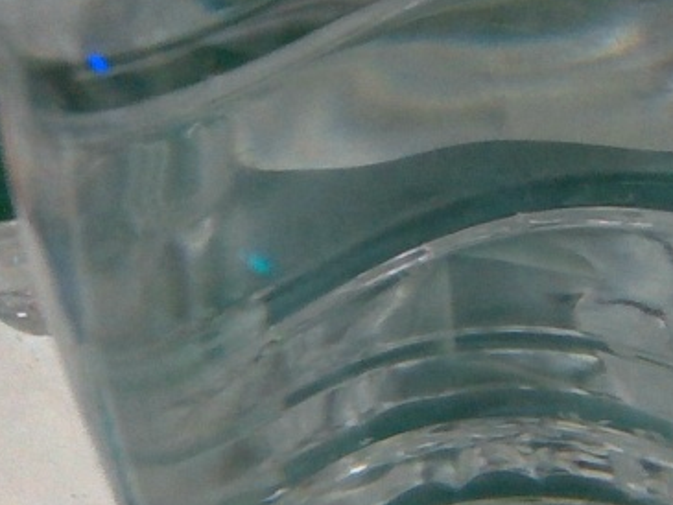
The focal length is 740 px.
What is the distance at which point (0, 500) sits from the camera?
249 millimetres

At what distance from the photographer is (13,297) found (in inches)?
10.88

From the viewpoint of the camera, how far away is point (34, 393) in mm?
279

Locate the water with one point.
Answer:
[476, 328]

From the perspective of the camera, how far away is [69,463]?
0.256m

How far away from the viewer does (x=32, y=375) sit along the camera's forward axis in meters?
0.285
